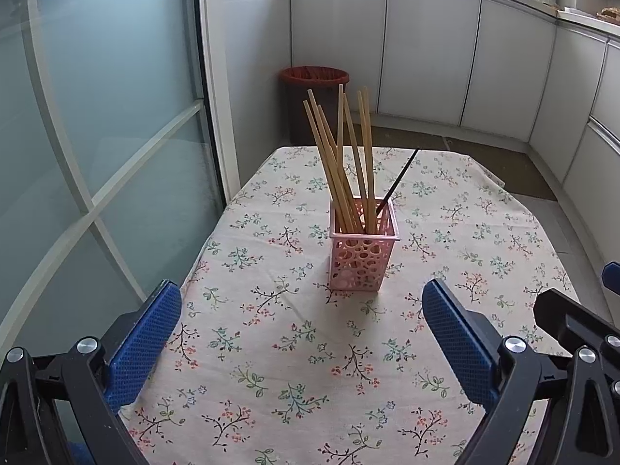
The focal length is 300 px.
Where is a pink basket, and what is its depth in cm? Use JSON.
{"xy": [358, 259], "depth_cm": 33.8}
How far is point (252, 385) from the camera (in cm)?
27.3
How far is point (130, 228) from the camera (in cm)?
28.5
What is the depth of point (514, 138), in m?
1.18
